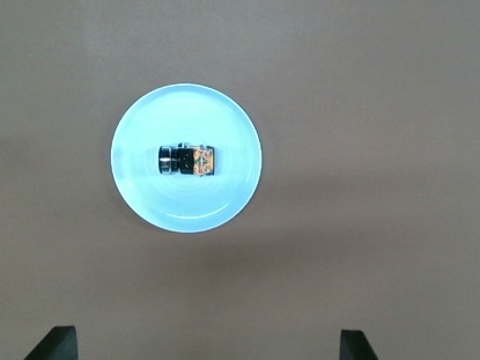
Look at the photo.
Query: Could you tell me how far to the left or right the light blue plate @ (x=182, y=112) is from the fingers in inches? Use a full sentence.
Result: In the left-right direction, the light blue plate @ (x=182, y=112) is displaced from the claw by 2.4 inches left.
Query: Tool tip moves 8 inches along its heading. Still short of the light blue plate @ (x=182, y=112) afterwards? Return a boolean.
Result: True
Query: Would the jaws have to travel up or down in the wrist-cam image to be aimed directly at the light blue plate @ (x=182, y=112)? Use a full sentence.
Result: To line up on the light blue plate @ (x=182, y=112), the camera view shows the gripper should go up.
